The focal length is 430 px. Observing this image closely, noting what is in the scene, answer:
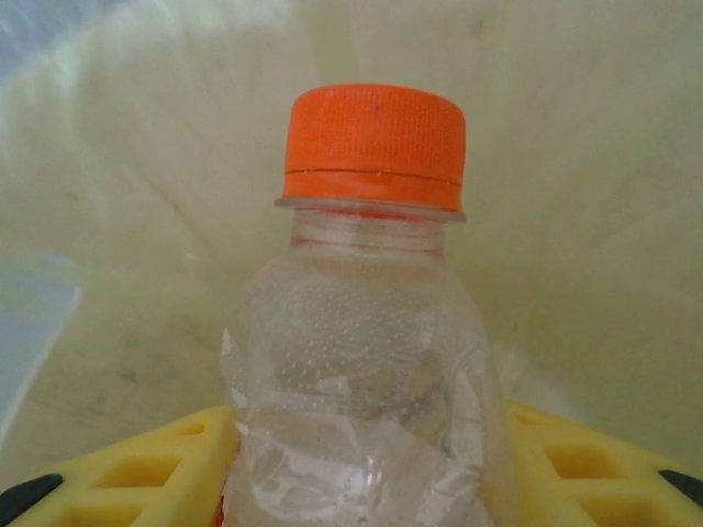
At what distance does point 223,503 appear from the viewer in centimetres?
7.0

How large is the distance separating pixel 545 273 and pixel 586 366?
3.14 inches

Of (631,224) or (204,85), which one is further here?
(631,224)

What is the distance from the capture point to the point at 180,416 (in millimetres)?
190

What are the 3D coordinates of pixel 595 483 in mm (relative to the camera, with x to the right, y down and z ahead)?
(34, 31, 59)

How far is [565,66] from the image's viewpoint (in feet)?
0.363

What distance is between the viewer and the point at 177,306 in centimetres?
16.4

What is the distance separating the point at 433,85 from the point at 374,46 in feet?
0.071

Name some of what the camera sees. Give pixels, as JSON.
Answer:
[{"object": "clear plastic bottle", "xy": [368, 329]}]

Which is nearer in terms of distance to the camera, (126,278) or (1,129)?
(1,129)

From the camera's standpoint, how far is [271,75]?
12.0 centimetres

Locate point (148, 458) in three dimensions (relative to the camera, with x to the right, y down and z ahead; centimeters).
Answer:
(-3.4, 3.2, 7.1)

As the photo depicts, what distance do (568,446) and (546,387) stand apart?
9.73 inches

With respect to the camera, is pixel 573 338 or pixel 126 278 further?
pixel 573 338

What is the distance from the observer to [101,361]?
147mm

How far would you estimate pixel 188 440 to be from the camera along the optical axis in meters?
0.074

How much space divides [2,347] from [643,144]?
184 millimetres

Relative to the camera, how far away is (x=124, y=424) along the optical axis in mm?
163
